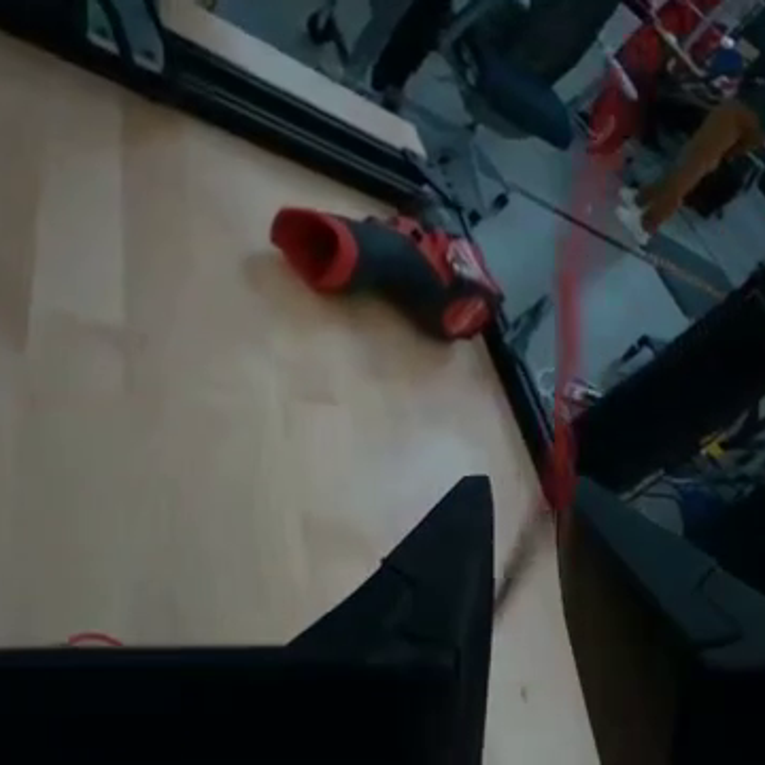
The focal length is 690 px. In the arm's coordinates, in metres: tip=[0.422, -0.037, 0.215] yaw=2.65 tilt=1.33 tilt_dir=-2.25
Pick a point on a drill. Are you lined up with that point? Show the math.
Drill: pixel (389, 268)
Where the gripper would land, going straight down: below the image
Error right in the image: about 0.048 m
Error up in the image: about 0.365 m
Image right, in the arm's axes = (cos(yaw), sin(yaw)) = (cos(2.65), sin(2.65)) = (-0.882, 0.472)
Image up, in the arm's axes = (-sin(yaw), cos(yaw)) = (-0.472, -0.882)
Move = error right * image right + error up * image up = 0.048 * (-0.882, 0.472) + 0.365 * (-0.472, -0.882) = (-0.215, -0.299) m
Target = tip + move = (0.422, -0.037) + (-0.215, -0.299) = (0.207, -0.336) m
Distance to move = sqrt((-0.215)^2 + (-0.299)^2) = 0.368 m
Lined up (within 0.02 m)? 0.368 >= 0.02, so no
